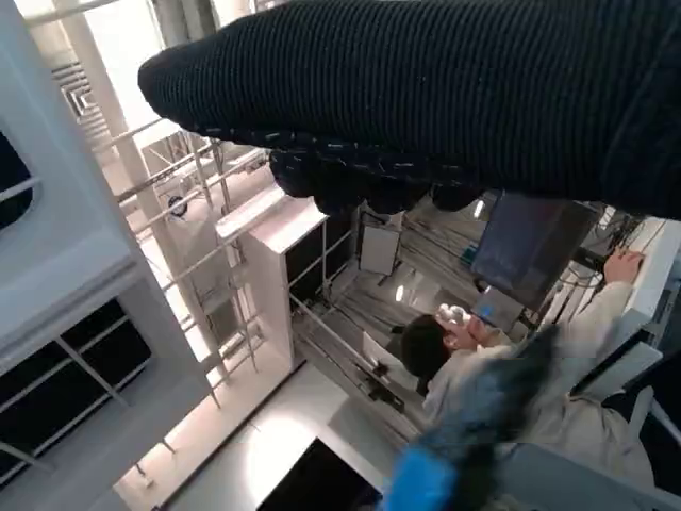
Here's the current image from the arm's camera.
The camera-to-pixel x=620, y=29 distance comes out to 5 centimeters.
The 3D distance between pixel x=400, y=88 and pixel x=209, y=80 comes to 4 centimeters.
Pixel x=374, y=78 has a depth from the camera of 7 centimeters.
